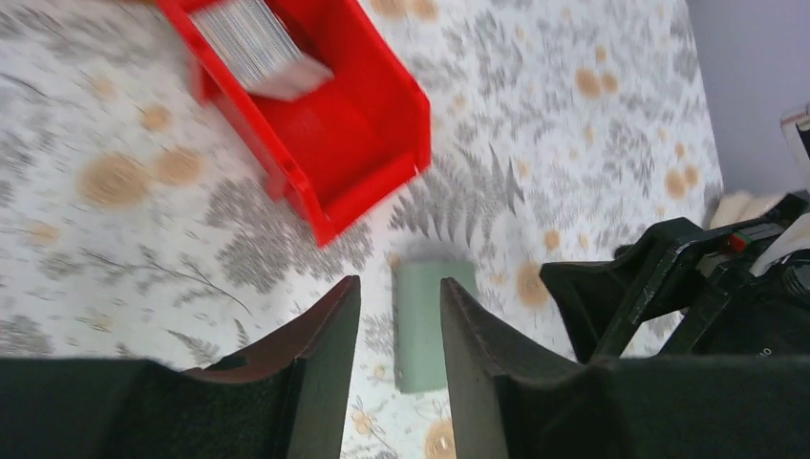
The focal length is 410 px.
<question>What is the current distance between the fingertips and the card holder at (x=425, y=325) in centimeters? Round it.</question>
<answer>Something like 22 centimeters.</answer>
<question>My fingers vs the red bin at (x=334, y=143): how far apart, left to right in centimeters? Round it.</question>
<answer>Roughly 6 centimeters to the left.</answer>
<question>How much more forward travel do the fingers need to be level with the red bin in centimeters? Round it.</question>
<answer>The red bin: 20 centimeters.</answer>
